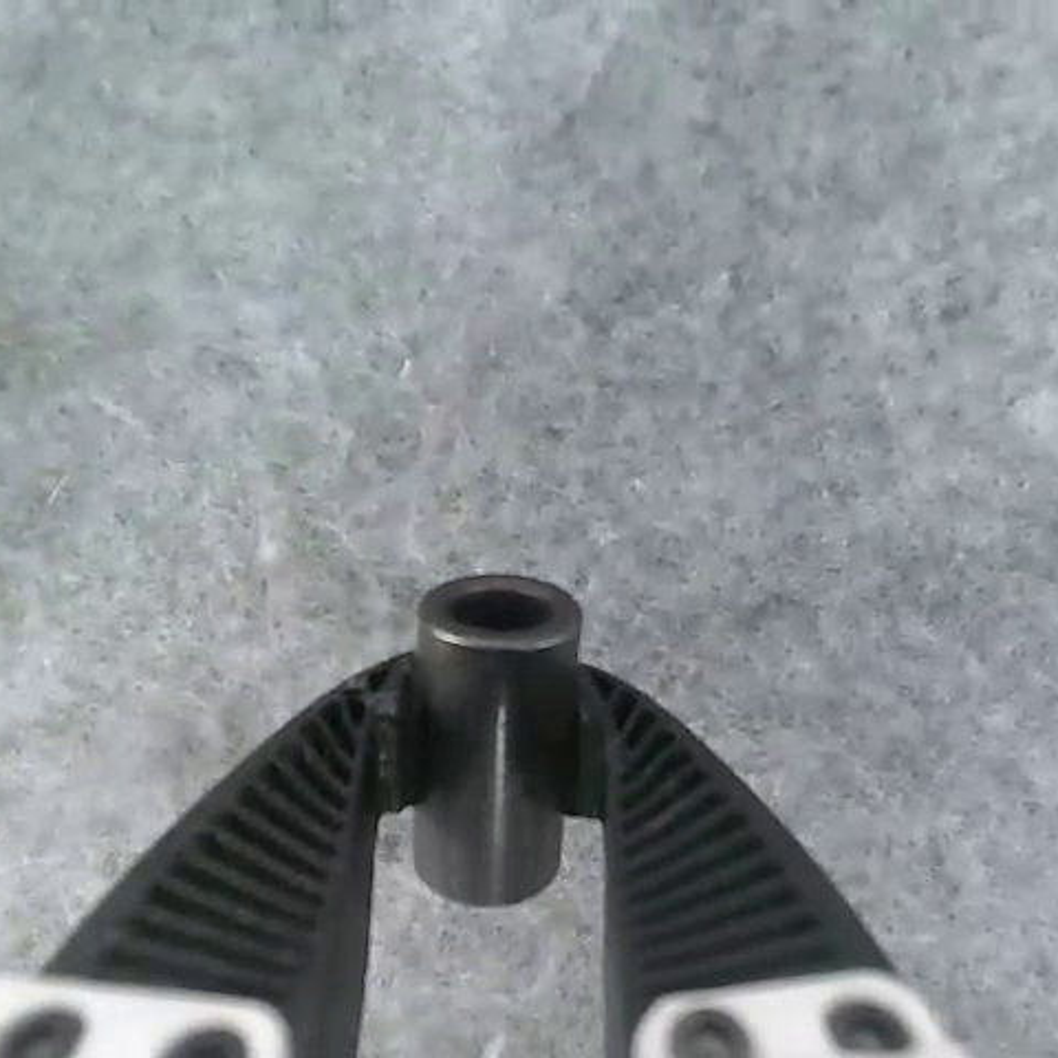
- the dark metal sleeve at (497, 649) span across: 17mm.
